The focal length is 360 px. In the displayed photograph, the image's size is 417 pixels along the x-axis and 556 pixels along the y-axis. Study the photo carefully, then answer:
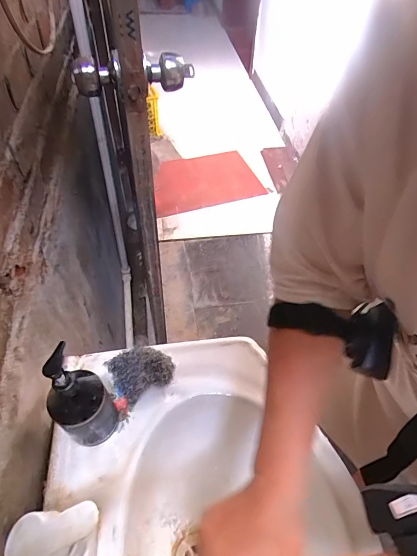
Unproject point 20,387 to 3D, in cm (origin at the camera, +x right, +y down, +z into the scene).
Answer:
(-22.6, 13.2, 42.8)

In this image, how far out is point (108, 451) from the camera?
0.506 metres

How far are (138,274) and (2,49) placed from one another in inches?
46.41

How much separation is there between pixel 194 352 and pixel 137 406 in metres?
0.125

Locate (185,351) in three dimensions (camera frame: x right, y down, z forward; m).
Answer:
(-0.039, 0.124, 0.603)

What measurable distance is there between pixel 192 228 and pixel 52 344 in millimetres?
1432

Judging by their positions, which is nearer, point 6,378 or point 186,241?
point 6,378

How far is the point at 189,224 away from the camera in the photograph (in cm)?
193.3

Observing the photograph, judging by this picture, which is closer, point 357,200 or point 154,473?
point 357,200

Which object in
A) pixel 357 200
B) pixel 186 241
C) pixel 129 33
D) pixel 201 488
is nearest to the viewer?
pixel 357 200

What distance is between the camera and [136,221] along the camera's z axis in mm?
2026

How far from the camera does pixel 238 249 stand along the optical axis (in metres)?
1.828

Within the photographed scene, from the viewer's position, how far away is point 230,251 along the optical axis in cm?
181.1

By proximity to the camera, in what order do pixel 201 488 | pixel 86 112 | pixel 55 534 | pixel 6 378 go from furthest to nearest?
pixel 86 112 → pixel 201 488 → pixel 6 378 → pixel 55 534

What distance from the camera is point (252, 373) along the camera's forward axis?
1.939 feet

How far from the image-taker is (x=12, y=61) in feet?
1.794

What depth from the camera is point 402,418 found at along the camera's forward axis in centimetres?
48.5

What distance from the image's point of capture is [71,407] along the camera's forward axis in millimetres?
426

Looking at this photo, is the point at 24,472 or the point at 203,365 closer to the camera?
the point at 24,472

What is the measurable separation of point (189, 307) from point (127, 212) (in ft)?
2.312

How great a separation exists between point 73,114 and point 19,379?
73.9cm

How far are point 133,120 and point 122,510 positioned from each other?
54.9 cm

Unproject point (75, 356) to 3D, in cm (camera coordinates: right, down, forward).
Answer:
(-22.4, 13.2, 59.7)
